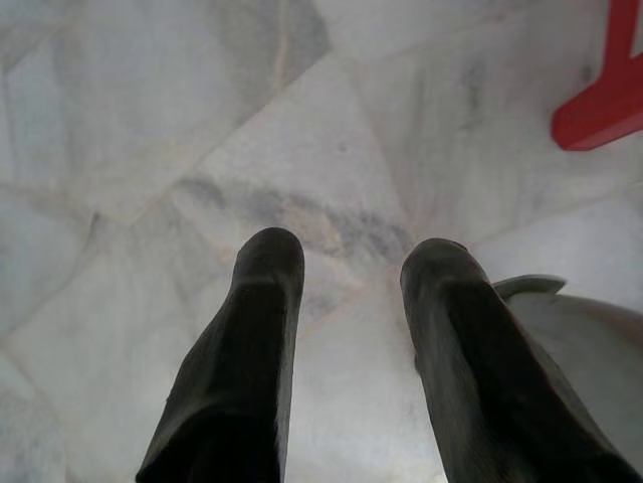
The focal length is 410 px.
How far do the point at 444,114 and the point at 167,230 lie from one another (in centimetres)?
48.3

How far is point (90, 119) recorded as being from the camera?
26.60 inches

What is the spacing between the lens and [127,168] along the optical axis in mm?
672

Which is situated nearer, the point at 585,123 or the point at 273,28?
the point at 585,123

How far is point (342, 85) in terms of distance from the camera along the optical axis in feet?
2.102

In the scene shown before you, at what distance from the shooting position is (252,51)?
0.650m

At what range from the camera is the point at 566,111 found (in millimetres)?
585

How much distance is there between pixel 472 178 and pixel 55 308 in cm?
72.2

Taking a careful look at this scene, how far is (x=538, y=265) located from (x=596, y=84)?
263mm

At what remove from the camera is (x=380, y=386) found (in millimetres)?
646

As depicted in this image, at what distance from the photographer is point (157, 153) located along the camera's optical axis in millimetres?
667

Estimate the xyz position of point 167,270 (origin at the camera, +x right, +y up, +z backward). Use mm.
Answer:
(-257, -47, -672)

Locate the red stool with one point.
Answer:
(603, 112)

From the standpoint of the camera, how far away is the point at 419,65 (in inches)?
24.87

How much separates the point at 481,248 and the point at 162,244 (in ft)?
1.686

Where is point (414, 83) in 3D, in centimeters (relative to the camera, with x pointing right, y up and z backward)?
(14.3, 24.8, -63.3)

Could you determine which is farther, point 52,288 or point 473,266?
point 52,288
